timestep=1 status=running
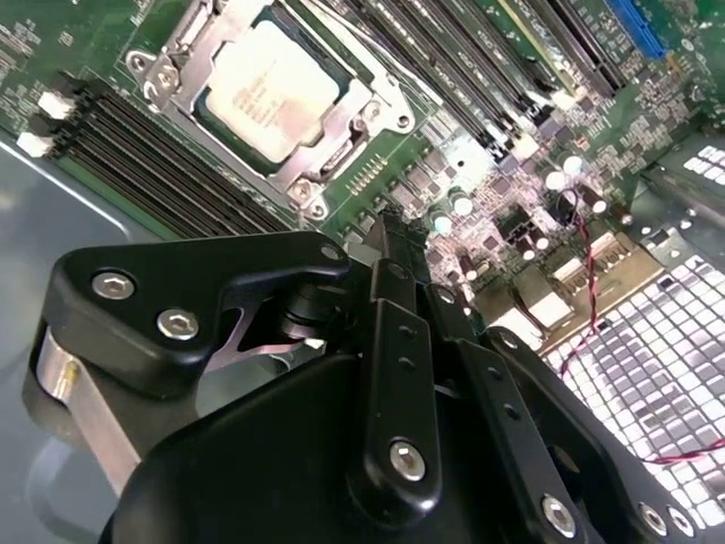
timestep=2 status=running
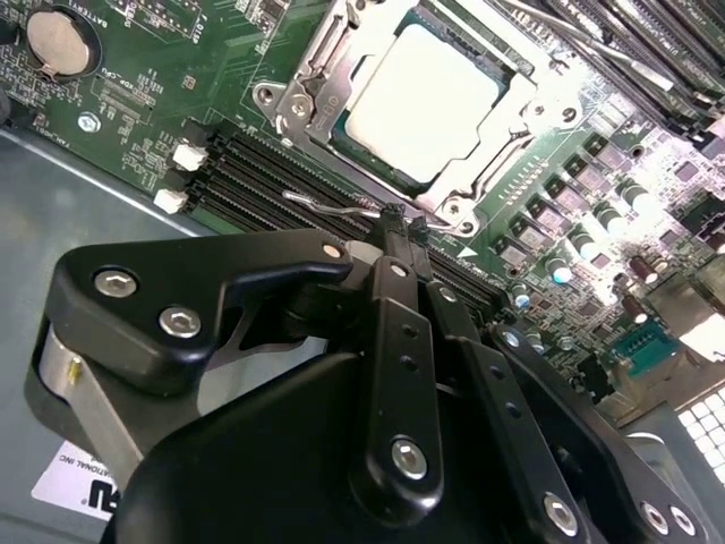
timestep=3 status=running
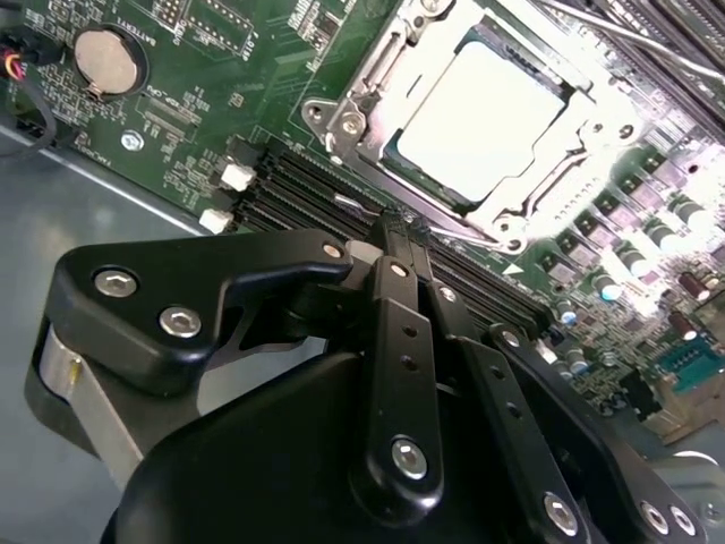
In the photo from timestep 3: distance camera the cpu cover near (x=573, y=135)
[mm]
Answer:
155
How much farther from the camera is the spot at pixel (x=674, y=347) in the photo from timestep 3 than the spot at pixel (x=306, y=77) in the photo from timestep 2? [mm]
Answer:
57
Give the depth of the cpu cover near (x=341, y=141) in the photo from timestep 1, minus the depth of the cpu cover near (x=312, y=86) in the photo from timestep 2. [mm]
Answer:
34
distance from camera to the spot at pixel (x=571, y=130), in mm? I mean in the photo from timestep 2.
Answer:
163
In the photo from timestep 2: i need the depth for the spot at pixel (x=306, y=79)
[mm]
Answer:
153
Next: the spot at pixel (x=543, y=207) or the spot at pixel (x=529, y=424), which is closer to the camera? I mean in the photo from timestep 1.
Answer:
spot at pixel (x=529, y=424)
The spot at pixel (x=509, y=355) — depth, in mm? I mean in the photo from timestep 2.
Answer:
110
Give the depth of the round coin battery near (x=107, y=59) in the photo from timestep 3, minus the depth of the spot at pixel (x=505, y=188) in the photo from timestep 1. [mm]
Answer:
-59
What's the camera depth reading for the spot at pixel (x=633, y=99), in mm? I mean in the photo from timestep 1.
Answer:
185
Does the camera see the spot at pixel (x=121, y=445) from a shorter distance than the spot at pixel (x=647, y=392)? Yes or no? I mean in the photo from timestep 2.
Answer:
yes
